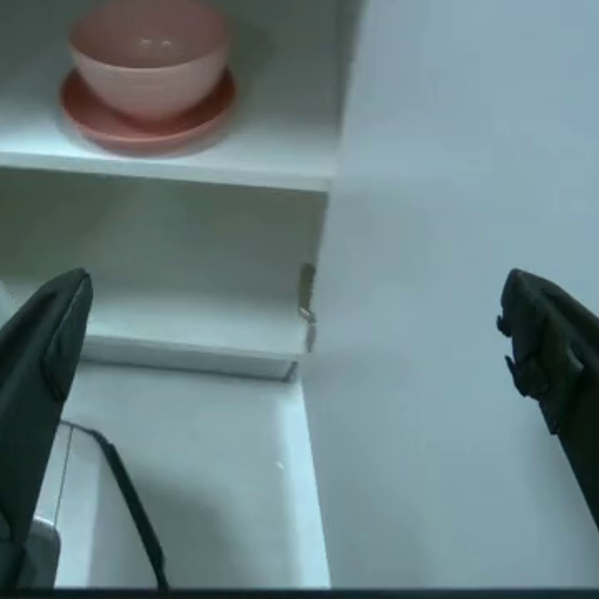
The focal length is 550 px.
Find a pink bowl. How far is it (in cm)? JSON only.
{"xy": [150, 44], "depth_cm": 51.2}
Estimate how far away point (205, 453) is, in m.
0.73
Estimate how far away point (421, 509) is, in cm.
30.9
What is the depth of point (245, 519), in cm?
68.6
